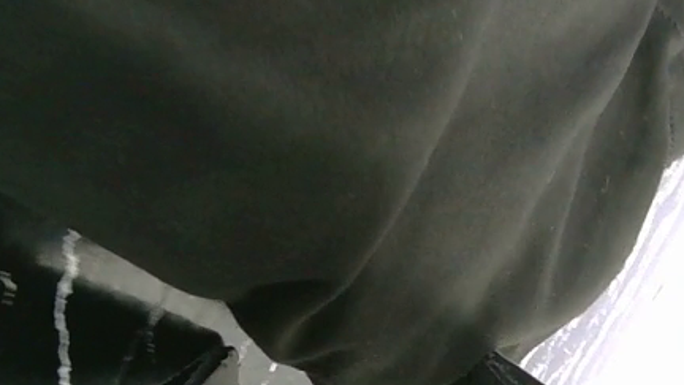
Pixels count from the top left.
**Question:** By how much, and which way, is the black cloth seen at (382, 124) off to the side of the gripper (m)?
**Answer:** right 0.006

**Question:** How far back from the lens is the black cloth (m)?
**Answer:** 0.090

